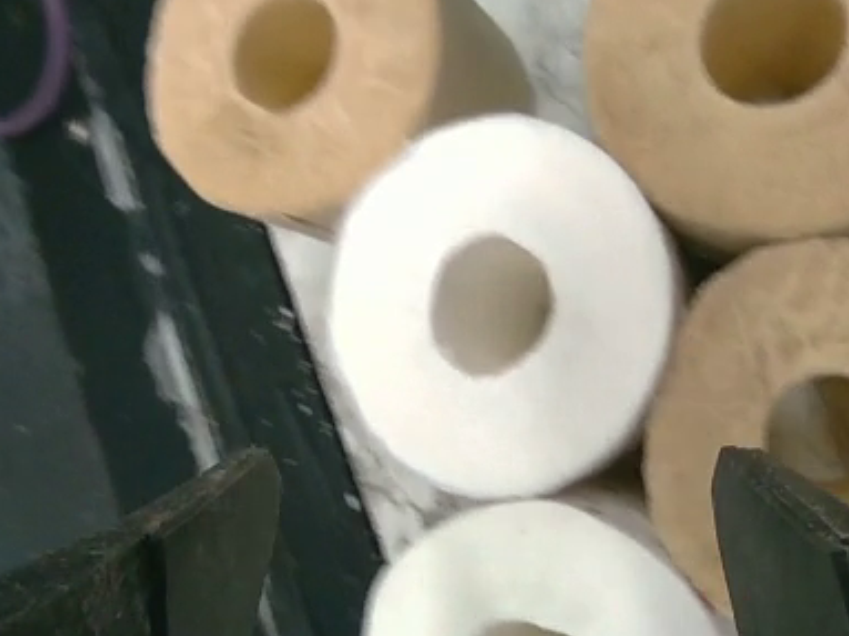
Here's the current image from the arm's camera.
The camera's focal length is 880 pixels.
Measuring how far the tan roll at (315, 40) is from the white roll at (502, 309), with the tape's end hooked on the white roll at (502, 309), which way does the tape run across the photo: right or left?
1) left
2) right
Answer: 1)
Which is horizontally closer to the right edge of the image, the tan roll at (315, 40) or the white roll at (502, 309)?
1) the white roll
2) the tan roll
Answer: 1)
